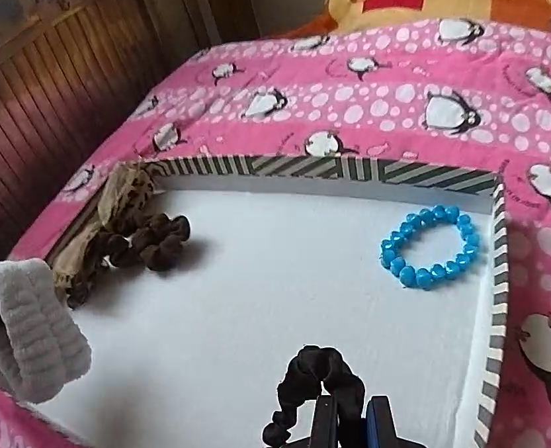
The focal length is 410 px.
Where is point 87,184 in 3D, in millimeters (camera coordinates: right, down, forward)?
(-212, -52, 427)

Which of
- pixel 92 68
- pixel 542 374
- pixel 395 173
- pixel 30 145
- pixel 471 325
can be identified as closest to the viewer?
pixel 542 374

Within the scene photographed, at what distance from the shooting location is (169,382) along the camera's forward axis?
229mm

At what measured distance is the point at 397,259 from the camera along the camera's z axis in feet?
0.77

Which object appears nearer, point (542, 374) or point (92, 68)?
point (542, 374)

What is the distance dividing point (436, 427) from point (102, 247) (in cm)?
26.5

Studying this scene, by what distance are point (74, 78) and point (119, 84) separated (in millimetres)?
96

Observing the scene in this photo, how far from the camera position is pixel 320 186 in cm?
30.1

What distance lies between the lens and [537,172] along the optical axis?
0.887 feet

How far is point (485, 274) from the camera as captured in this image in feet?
0.71

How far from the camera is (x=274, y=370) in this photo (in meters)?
0.22

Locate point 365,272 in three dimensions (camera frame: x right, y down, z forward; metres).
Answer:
(0.055, 0.029, 0.246)

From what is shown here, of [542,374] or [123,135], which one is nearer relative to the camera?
[542,374]

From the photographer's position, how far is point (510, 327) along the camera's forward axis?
0.636ft

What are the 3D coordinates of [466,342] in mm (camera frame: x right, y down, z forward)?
(101, 61, 193)

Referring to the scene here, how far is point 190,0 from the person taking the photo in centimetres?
73.0

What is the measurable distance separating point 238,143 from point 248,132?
18 mm

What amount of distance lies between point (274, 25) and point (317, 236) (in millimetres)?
729

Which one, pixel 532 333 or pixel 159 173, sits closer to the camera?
pixel 532 333

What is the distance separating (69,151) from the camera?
60.2cm

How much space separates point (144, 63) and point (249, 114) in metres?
0.38

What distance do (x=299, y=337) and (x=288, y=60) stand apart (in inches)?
15.08

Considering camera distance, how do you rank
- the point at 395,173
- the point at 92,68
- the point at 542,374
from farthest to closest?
the point at 92,68
the point at 395,173
the point at 542,374
